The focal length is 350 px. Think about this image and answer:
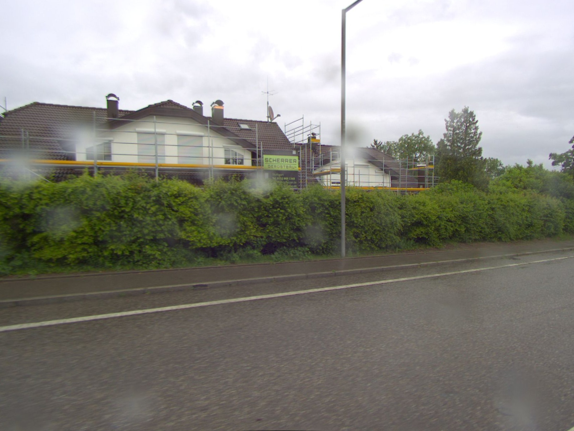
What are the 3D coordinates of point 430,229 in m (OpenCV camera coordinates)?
(6.40, 0.59, 15.85)

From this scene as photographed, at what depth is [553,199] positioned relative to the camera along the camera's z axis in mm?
24288

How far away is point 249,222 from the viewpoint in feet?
36.3

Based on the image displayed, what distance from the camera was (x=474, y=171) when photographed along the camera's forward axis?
20.7 meters

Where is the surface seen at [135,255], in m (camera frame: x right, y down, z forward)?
(-3.81, 0.98, 8.82)

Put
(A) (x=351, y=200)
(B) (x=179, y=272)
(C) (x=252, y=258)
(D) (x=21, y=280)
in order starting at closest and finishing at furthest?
(D) (x=21, y=280)
(B) (x=179, y=272)
(C) (x=252, y=258)
(A) (x=351, y=200)

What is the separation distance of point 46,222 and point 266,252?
6323 mm

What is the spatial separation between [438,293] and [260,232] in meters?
5.60

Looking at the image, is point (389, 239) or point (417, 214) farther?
point (417, 214)

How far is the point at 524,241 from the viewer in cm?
2046

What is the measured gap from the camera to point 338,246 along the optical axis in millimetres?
13167

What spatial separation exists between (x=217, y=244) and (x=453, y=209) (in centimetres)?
1196

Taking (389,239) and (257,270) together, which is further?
(389,239)

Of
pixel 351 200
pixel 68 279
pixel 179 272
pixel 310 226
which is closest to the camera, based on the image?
pixel 68 279

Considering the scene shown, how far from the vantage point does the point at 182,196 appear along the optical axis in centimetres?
966

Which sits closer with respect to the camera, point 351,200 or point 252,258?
point 252,258

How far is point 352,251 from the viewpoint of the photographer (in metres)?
13.0

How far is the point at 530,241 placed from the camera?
21.1 metres

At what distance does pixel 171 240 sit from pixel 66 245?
11.1 ft

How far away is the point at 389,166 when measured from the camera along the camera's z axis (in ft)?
105

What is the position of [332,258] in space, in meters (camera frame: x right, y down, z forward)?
(1.49, 1.39, 11.76)

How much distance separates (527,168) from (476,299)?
26650mm

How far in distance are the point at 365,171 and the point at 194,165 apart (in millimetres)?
15105
